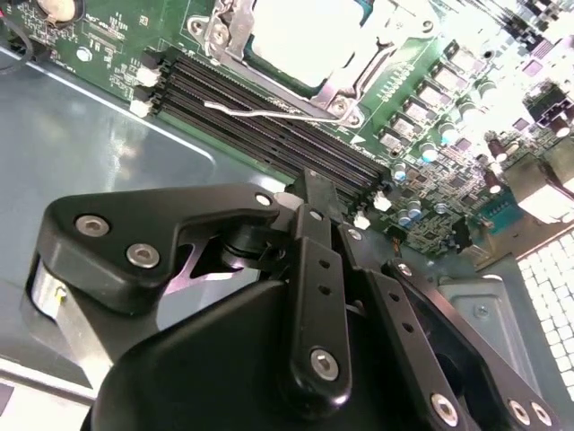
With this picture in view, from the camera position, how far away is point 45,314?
0.077 m

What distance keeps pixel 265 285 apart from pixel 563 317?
162mm

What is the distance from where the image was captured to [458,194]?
22.3 centimetres

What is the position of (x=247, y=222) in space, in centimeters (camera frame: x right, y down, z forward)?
(-1.1, 0.3, 10.6)

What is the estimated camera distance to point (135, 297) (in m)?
0.068

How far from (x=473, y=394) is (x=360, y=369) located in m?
0.035

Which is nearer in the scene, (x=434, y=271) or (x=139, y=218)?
(x=139, y=218)

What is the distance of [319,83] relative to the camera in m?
0.180

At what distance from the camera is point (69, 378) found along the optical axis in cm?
11.4

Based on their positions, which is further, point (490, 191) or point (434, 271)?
point (434, 271)

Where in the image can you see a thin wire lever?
(259, 112)

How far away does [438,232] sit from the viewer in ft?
0.810

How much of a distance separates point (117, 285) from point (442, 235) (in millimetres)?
231

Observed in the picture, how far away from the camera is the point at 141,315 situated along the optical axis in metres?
0.072

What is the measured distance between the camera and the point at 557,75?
6.57 inches

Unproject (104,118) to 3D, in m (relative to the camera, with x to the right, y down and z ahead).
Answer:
(-0.104, -0.054, 0.201)

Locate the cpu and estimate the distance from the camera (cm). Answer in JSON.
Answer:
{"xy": [289, 33], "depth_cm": 16.5}

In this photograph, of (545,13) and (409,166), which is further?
(409,166)

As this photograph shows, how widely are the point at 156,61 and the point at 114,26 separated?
35mm
